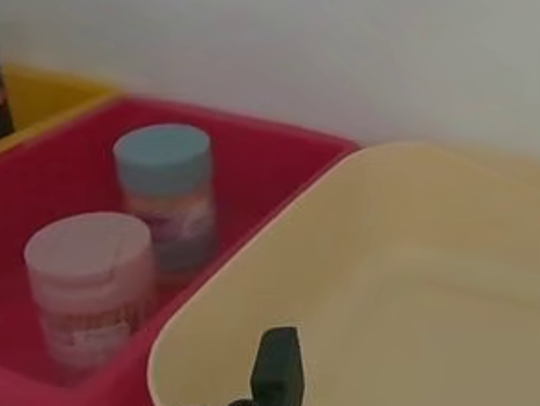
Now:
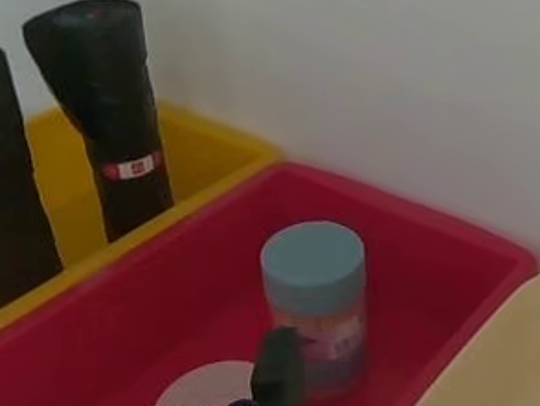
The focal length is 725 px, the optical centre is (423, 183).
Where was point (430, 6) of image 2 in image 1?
out of view
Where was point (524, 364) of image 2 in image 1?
[356, 232]
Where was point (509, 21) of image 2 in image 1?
out of view
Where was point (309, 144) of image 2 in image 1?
[150, 80]
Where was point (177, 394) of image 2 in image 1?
[49, 234]
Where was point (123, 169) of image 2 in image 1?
out of view
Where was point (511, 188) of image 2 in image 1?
[334, 92]
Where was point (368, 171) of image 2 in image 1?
[207, 98]
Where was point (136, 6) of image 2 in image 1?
out of view
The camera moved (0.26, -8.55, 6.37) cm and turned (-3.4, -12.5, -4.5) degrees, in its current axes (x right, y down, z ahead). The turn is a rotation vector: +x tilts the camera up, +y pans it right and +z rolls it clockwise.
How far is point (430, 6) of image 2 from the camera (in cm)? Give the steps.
In image 1: out of view, so can't triangulate
Estimated depth ≈ 35.8 cm
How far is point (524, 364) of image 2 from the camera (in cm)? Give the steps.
In image 1: (356, 232)
Lens distortion: small
Without the rotation = (356, 232) rotated by (3.4, 12.5, 4.5) degrees = (513, 190)
Disparity in y = 190 - 364 = -174 px
Pixels from centre = 190 - 183 = 7 px
Depth = (focal length * move down - pixels from centre * move ahead) / disparity = (725 * (-8.55) - 7 * 6.37) / (-174) = (-6198.75 - 44.59) / (-174) = -6243.34 / (-174) = 35.9 cm
